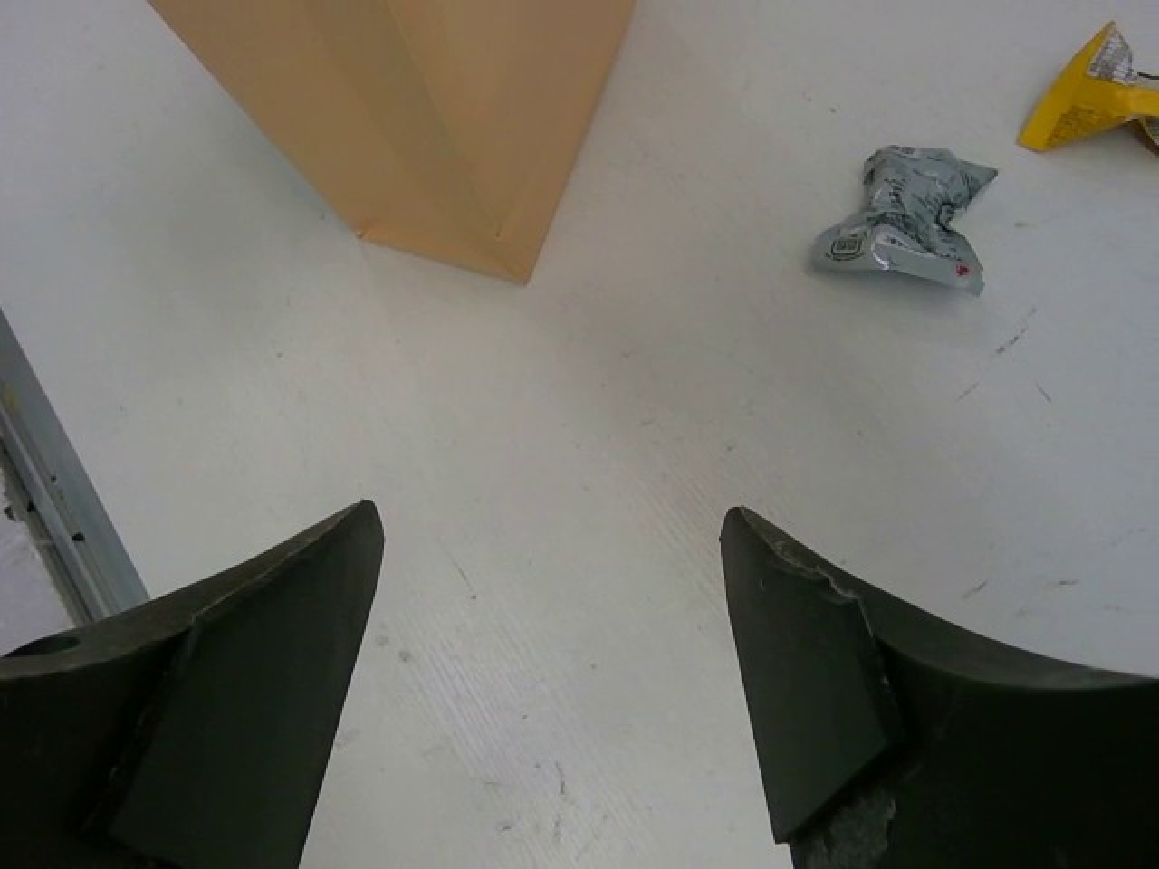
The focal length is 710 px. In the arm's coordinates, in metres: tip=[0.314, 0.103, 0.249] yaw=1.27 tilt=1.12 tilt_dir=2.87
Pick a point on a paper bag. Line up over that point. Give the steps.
Paper bag: at (437, 116)
Where the gripper would land: (601, 578)
Gap right in the image: about -0.056 m
Gap up in the image: about 0.166 m
Image right, in the arm's axes = (cos(yaw), sin(yaw)) = (cos(1.27), sin(1.27)) = (0.296, 0.955)
Image up, in the arm's axes = (-sin(yaw), cos(yaw)) = (-0.955, 0.296)
Move = gap right * image right + gap up * image up = -0.056 * (0.296, 0.955) + 0.166 * (-0.955, 0.296) = (-0.175, -0.004) m
New position = tip + move = (0.314, 0.103) + (-0.175, -0.004) = (0.139, 0.099) m
Length of the move = sqrt((-0.175)^2 + (-0.004)^2) = 0.175 m
Lined up before the move (within 0.02 m)? 0.175 >= 0.02, so no
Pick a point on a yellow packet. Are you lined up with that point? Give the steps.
Yellow packet: at (1100, 95)
Where the gripper would land: (601, 578)
Gap right in the image: about 0.262 m
Gap up in the image: about 0.243 m
Image right, in the arm's axes = (cos(yaw), sin(yaw)) = (cos(1.27), sin(1.27)) = (0.296, 0.955)
Image up, in the arm's axes = (-sin(yaw), cos(yaw)) = (-0.955, 0.296)
Move = gap right * image right + gap up * image up = 0.262 * (0.296, 0.955) + 0.243 * (-0.955, 0.296) = (-0.155, 0.322) m
New position = tip + move = (0.314, 0.103) + (-0.155, 0.322) = (0.159, 0.425) m
Length of the move = sqrt((-0.155)^2 + 0.322^2) = 0.357 m
Lined up (within 0.02 m)? 0.357 >= 0.02, so no
